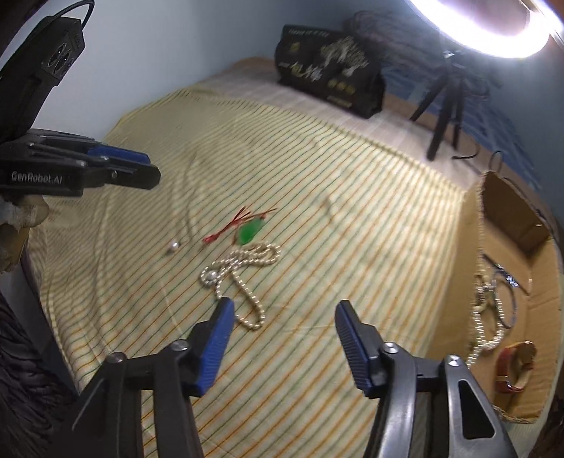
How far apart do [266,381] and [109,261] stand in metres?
0.204

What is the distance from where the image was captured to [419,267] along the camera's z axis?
0.620ft

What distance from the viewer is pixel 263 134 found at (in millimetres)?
305

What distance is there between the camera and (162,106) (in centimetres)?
38.2

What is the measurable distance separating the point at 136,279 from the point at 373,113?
449mm

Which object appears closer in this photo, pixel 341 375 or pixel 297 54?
pixel 341 375

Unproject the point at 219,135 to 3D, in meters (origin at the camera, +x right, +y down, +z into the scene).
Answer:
(-0.092, -0.139, 0.308)

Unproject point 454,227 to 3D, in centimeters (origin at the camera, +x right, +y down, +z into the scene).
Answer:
(20.8, -0.5, 21.6)

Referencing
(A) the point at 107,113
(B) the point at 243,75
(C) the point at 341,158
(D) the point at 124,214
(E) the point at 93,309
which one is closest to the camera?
(E) the point at 93,309

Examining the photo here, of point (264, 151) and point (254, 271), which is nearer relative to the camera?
point (254, 271)

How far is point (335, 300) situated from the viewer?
17.6 centimetres

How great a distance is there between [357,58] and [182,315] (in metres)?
0.438

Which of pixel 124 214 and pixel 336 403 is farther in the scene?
pixel 124 214

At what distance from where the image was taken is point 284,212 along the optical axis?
22.7 cm

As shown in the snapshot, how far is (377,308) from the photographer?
0.170 meters

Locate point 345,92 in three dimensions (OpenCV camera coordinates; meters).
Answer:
(0.111, -0.242, 0.336)

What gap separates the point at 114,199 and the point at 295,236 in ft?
0.804

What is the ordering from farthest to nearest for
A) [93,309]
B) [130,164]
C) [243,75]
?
[243,75], [93,309], [130,164]

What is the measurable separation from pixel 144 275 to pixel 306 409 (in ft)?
0.614

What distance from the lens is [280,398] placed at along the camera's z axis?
133 millimetres

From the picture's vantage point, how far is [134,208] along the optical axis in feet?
0.771

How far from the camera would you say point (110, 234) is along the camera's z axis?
21.5cm

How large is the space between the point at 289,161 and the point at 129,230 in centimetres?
20.8
